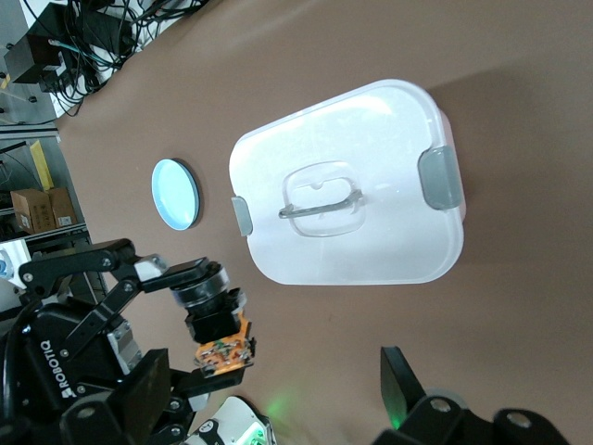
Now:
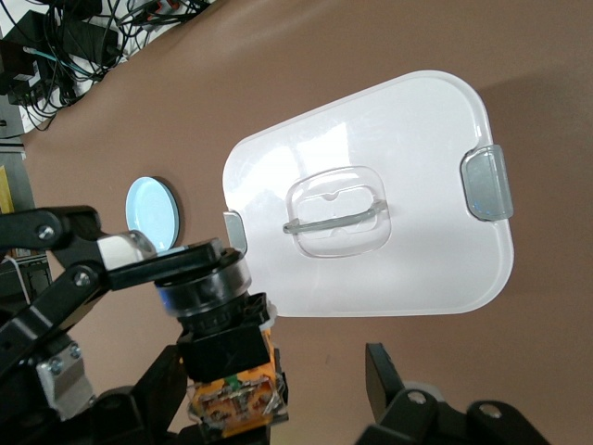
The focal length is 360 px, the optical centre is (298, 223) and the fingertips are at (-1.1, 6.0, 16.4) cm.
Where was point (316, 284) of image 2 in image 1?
[309, 258]
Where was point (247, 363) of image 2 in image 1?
[226, 333]
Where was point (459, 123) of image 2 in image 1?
[416, 127]
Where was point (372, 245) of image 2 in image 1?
[351, 227]
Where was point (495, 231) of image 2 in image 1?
[445, 218]
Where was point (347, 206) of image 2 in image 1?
[331, 194]
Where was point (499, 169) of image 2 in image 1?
[449, 166]
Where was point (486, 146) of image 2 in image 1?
[438, 147]
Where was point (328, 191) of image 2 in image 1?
[315, 181]
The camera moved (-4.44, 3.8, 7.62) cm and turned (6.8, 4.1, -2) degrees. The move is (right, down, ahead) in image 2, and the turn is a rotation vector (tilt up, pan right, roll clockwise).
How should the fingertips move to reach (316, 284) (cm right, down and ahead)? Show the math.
Same point in image 1: (309, 258)
Lens distortion: small
Without the rotation = (309, 258) rotated by (-6.8, -4.1, 2) degrees = (281, 302)
Parallax in x = 281 - 316 = -35 px
Pixels from centre = 281 - 298 = -17 px
Depth = (focal length * move right - pixels from centre * move ahead) / parallax = (360 * (-4.44) - (-17) * 7.62) / (-35) = (-1598.4 - (-129.54)) / (-35) = -1468.86 / (-35) = 42.0 cm
Right of the camera = (x - centre x) * depth / focal length = (316 - 298) * 42.0 / 360 = 2.1 cm
Down from the camera = (y - centre y) * depth / focal length = (284 - 223) * 42.0 / 360 = 7.1 cm
Offset = (right, down, depth) - fingertips = (2.1, 7.1, 42.0) - (-1.1, 6.0, 16.4) = (3.2, 1.1, 25.6) cm
Would the fingertips close on that exact spot? no
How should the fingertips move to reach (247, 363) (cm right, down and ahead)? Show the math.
Same point in image 1: (226, 333)
Lens distortion: small
Without the rotation = (226, 333) rotated by (-6.8, -4.1, 2) degrees = (190, 381)
Parallax in x = 190 - 247 = -57 px
Pixels from centre = 190 - 298 = -108 px
Depth = (focal length * move right - pixels from centre * move ahead) / parallax = (360 * (-4.44) - (-108) * 7.62) / (-57) = (-1598.4 - (-822.96)) / (-57) = -775.44 / (-57) = 13.6 cm
Right of the camera = (x - centre x) * depth / focal length = (247 - 298) * 13.6 / 360 = -1.9 cm
Down from the camera = (y - centre y) * depth / focal length = (363 - 223) * 13.6 / 360 = 5.3 cm
Offset = (right, down, depth) - fingertips = (-1.9, 5.3, 13.6) - (-1.1, 6.0, 16.4) = (-0.8, -0.7, -2.8) cm
Would the fingertips close on that exact spot? maybe
